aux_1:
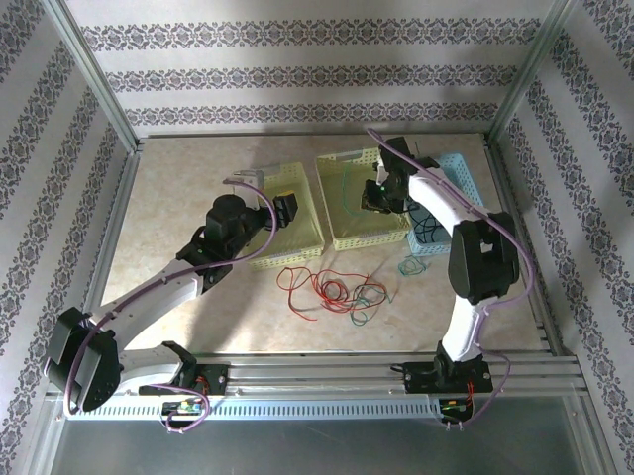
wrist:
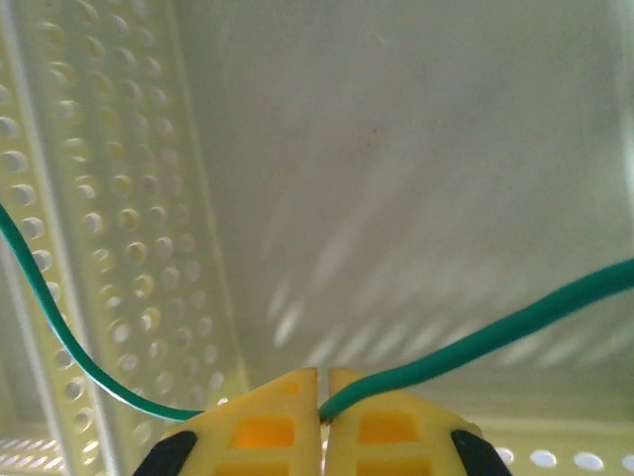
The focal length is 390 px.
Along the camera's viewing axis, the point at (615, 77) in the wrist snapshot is one hundred thirty-nine millimetres out.
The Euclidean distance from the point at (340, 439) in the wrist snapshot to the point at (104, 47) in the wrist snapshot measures one hundred eighty-four millimetres.
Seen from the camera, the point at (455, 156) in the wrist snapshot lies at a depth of one hundred sixty-three millimetres.
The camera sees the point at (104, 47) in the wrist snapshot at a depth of one hundred sixty-eight millimetres.
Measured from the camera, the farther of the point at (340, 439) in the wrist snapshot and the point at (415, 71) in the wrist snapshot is the point at (415, 71) in the wrist snapshot.
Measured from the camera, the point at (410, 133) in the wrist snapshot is one hundred sixty-nine millimetres away.
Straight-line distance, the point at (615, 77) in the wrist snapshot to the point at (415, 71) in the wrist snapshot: seventy-two millimetres.
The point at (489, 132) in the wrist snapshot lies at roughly one hundred fifty-seven millimetres from the camera.
